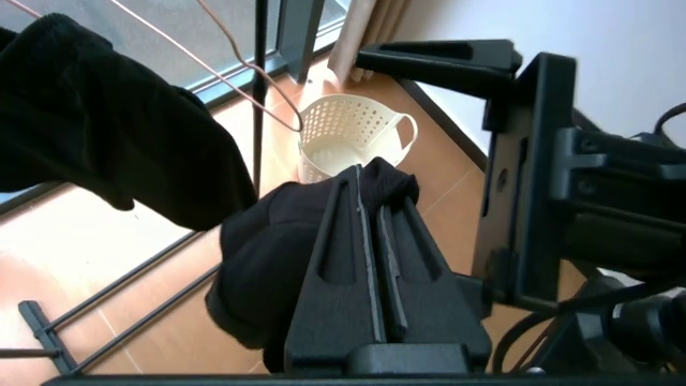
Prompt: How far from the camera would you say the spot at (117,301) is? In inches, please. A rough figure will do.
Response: That's 51 in.

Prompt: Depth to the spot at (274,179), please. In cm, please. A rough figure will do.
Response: Depth: 160 cm.

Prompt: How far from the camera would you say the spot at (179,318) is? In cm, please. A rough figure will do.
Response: Maybe 130 cm.

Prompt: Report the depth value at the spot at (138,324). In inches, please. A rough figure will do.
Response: Looks like 50 in.

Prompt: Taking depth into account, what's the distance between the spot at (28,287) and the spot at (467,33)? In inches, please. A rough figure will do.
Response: Approximately 80 in.

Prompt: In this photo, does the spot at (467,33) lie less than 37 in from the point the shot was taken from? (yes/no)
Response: No.

